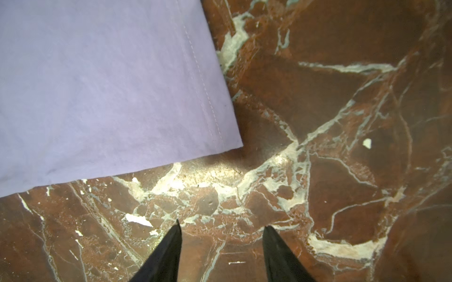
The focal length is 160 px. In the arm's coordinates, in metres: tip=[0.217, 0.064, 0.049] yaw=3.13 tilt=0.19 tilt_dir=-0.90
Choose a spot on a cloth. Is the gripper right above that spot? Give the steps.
Cloth: pixel (115, 100)
Spot straight below the gripper: (224, 188)
Offset right in the image ≈ -0.083 m
Offset up in the image ≈ 0.068 m
Image right, in the arm's axes = (cos(yaw), sin(yaw)) = (cos(3.13), sin(3.13)) = (-1.000, 0.012)
Image up, in the arm's axes = (-sin(yaw), cos(yaw)) = (-0.012, -1.000)
Move = offset right × image right + offset up × image up = -0.083 × (-1.000, 0.012) + 0.068 × (-0.012, -1.000) = (0.082, -0.069) m
Target = tip + move = (0.217, 0.064) + (0.082, -0.069) = (0.299, -0.005) m
Length of the move = √(0.082² + (-0.069)²) = 0.107 m
Lined up (within 0.02 m)? 0.107 ≥ 0.02, so no
